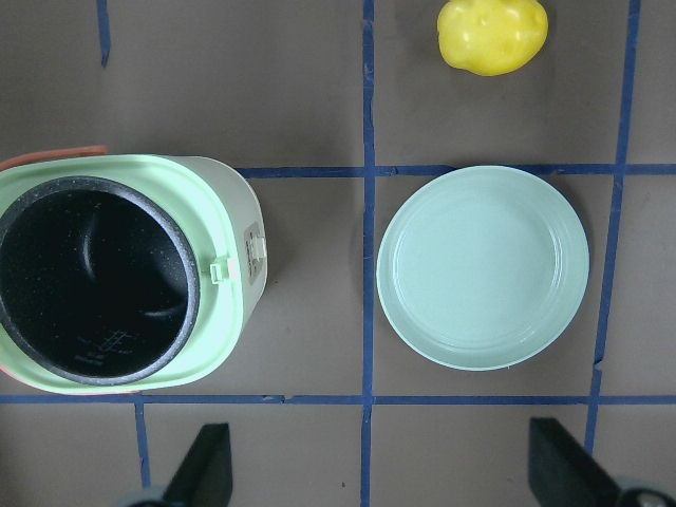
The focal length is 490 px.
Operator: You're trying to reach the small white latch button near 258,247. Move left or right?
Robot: left
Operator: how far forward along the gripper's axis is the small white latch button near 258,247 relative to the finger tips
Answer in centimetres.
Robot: 24.6
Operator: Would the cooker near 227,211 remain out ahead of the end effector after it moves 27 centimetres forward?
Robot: No
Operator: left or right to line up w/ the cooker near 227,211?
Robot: left
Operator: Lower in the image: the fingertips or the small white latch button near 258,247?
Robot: The fingertips
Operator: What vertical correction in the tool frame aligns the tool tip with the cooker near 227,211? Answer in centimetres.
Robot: up: 7.1
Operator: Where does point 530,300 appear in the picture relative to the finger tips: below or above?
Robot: Above
